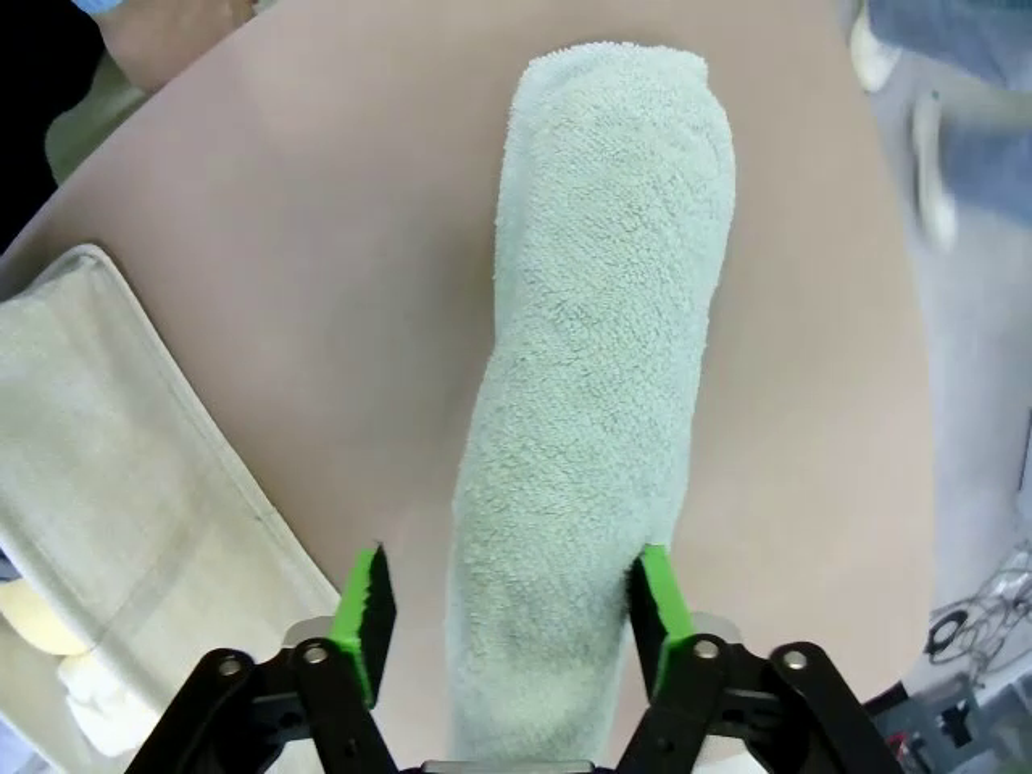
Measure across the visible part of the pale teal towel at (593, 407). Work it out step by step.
Physical span ≈ 5.7 cm
Edge pixels: (481, 391), (689, 421)
Span in pixels = √((689 − 481)² + (421 − 391)²) = 210 px
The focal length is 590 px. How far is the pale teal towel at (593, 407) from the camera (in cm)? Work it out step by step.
Distance = focal length × physical span ÷ span in pixels = 590 × 5.7 ÷ 210 = 16.0 cm
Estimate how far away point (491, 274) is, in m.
0.243
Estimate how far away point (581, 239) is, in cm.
16.2
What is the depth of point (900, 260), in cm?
23.9
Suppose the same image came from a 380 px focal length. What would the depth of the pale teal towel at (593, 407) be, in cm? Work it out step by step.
Distance = focal length × physical span ÷ span in pixels = 380 × 5.7 ÷ 210 = 10.3 cm
